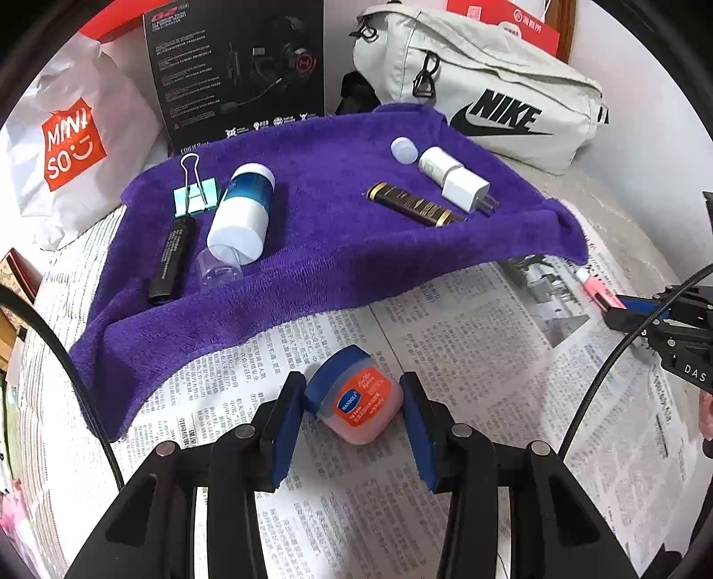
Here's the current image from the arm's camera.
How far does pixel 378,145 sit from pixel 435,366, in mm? 238
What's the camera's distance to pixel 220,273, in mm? 138
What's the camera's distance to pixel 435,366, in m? 0.136
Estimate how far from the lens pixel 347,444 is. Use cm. 11.5
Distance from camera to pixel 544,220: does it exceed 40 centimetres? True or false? False.
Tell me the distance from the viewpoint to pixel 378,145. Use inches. 10.1
